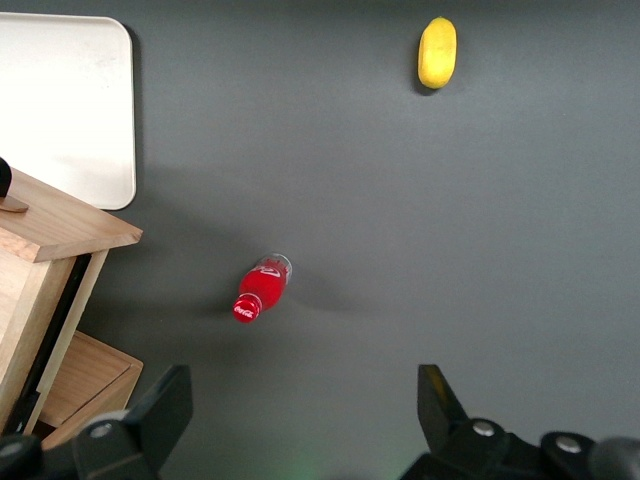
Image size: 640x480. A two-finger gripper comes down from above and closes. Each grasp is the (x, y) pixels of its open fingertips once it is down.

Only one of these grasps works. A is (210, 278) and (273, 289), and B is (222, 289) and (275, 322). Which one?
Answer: B

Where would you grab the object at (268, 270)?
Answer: [[221, 289], [284, 303]]

